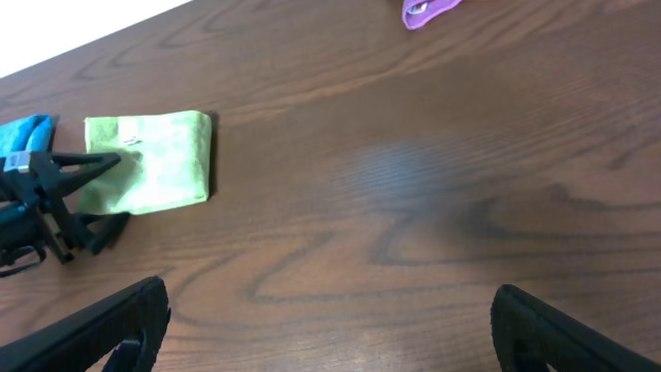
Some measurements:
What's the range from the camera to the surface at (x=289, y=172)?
~0.40 meters
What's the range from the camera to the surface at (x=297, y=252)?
~0.35 meters
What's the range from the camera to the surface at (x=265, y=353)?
~0.31 meters
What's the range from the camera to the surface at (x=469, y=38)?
~0.40 meters
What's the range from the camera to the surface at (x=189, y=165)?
~0.41 meters
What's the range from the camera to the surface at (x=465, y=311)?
~0.28 meters
